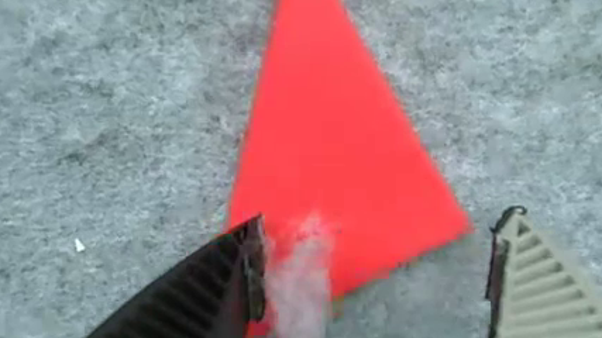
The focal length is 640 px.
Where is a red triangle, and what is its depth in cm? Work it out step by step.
Pixel: (334, 151)
Edges: (238, 168), (387, 82)
Span in pixels = sqrt((387 - 238)^2 + (168 - 82)^2) = 172 px
Actual span: about 3.3 cm
Depth = focal length * actual span / span in pixels = 640 * 3.3 / 172 = 12.3 cm
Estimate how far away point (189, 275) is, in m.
0.108
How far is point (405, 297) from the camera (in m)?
0.149
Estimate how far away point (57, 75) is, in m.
0.116
